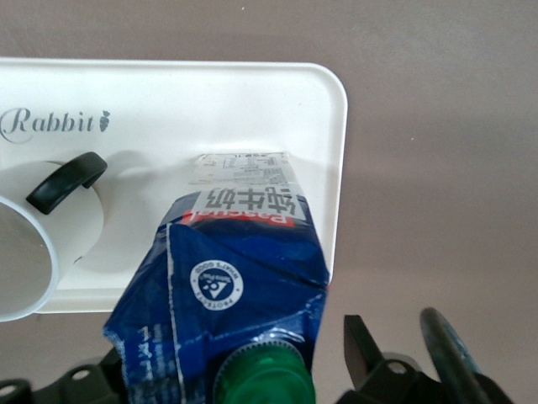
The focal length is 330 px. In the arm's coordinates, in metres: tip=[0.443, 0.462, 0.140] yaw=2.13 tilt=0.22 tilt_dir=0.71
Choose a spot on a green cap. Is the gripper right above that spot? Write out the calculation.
Green cap: pixel (258, 374)
Going straight down, the gripper lands at: (252, 218)
Error right in the picture ~ 0.005 m
Error up in the picture ~ 0.034 m, ignoring height (the point only appears below the landing spot because of the viewpoint)
Picture right, in the arm's axes = (cos(yaw), sin(yaw)) = (cos(2.13), sin(2.13)) = (-0.531, 0.848)
Picture up, in the arm's axes = (-sin(yaw), cos(yaw)) = (-0.848, -0.531)
Move = error right * picture right + error up * picture up = 0.005 * (-0.531, 0.848) + 0.034 * (-0.848, -0.531) = (-0.031, -0.014) m
Target = tip + move = (0.443, 0.462) + (-0.031, -0.014) = (0.412, 0.448) m
Distance to move = sqrt((-0.031)**2 + (-0.014)**2) = 0.034 m
Lined up (within 0.02 m)? 0.034 >= 0.02, so no
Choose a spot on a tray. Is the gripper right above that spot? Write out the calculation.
Tray: pixel (150, 115)
Going straight down, the gripper lands at: (252, 218)
Error right in the picture ~ -0.078 m
Error up in the picture ~ 0.092 m
Picture right, in the arm's axes = (cos(yaw), sin(yaw)) = (cos(2.13), sin(2.13)) = (-0.531, 0.848)
Picture up, in the arm's axes = (-sin(yaw), cos(yaw)) = (-0.848, -0.531)
Move = error right * picture right + error up * picture up = -0.078 * (-0.531, 0.848) + 0.092 * (-0.848, -0.531) = (-0.037, -0.115) m
Target = tip + move = (0.443, 0.462) + (-0.037, -0.115) = (0.406, 0.347) m
Distance to move = sqrt((-0.037)**2 + (-0.115)**2) = 0.121 m
Lined up (within 0.02 m)? 0.121 >= 0.02, so no
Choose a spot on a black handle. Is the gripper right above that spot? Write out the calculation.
Black handle: pixel (87, 167)
Going straight down, the gripper lands at: (252, 218)
Error right in the picture ~ -0.109 m
Error up in the picture ~ 0.062 m
Picture right, in the arm's axes = (cos(yaw), sin(yaw)) = (cos(2.13), sin(2.13)) = (-0.531, 0.848)
Picture up, in the arm's axes = (-sin(yaw), cos(yaw)) = (-0.848, -0.531)
Move = error right * picture right + error up * picture up = -0.109 * (-0.531, 0.848) + 0.062 * (-0.848, -0.531) = (0.005, -0.125) m
Target = tip + move = (0.443, 0.462) + (0.005, -0.125) = (0.448, 0.337) m
Distance to move = sqrt(0.005**2 + (-0.125)**2) = 0.125 m
Lined up (within 0.02 m)? 0.125 >= 0.02, so no
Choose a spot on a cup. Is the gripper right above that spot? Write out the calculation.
Cup: pixel (49, 229)
Going straight down, the gripper lands at: (252, 218)
Error right in the picture ~ -0.124 m
Error up in the picture ~ 0.030 m, ignoring height (the point only appears below the landing spot because of the viewpoint)
Picture right, in the arm's axes = (cos(yaw), sin(yaw)) = (cos(2.13), sin(2.13)) = (-0.531, 0.848)
Picture up, in the arm's axes = (-sin(yaw), cos(yaw)) = (-0.848, -0.531)
Move = error right * picture right + error up * picture up = -0.124 * (-0.531, 0.848) + 0.030 * (-0.848, -0.531) = (0.040, -0.121) m
Target = tip + move = (0.443, 0.462) + (0.040, -0.121) = (0.483, 0.341) m
Distance to move = sqrt(0.040**2 + (-0.121)**2) = 0.127 m
Lined up (within 0.02 m)? 0.127 >= 0.02, so no
